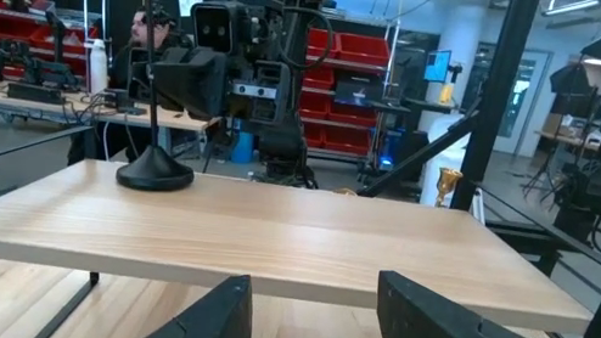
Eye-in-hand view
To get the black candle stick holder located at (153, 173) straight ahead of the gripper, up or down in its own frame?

down

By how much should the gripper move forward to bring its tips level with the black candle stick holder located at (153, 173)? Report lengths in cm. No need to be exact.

24cm

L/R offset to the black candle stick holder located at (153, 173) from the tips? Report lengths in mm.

left: 124mm

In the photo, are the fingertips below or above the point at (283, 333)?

above

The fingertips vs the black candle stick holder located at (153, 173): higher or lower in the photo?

lower

